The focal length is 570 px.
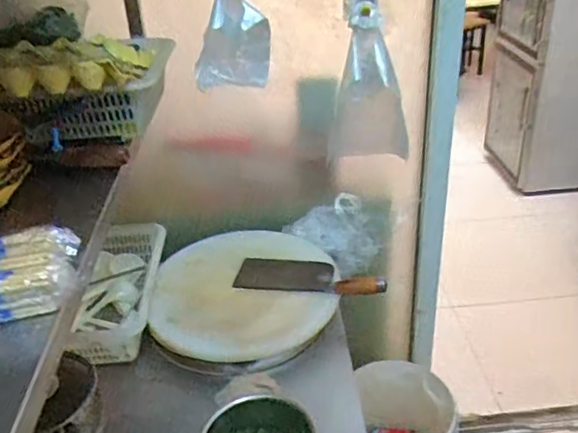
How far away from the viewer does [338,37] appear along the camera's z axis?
42.58 inches

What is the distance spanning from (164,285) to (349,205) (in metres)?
0.42

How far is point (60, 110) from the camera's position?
2.616ft

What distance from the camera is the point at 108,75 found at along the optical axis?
751mm

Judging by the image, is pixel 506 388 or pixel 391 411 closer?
pixel 391 411

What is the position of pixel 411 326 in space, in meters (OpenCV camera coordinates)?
(0.315, 0.282, 1.466)

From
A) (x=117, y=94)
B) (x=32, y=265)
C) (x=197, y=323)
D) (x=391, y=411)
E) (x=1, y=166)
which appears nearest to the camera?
(x=32, y=265)

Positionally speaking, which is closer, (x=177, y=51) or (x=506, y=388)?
(x=177, y=51)

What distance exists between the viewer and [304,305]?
101.8cm

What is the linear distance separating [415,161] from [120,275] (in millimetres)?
664

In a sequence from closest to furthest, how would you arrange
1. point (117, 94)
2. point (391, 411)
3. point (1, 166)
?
point (1, 166) → point (117, 94) → point (391, 411)

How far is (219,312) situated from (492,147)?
2157mm

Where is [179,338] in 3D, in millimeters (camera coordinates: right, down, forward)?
(-189, 212, 984)

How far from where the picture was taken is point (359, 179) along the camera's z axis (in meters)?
1.23

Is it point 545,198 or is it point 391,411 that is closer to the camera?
point 391,411

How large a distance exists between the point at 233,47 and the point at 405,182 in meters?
0.48

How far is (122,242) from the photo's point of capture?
119.3 cm

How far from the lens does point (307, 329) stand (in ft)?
3.22

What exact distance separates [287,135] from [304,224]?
201mm

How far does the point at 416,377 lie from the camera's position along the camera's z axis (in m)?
1.50

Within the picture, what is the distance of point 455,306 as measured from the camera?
2102mm

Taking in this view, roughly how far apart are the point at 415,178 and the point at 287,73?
37.0 centimetres

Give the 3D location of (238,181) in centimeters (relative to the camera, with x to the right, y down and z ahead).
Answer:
(-11.1, -7.8, 125.2)
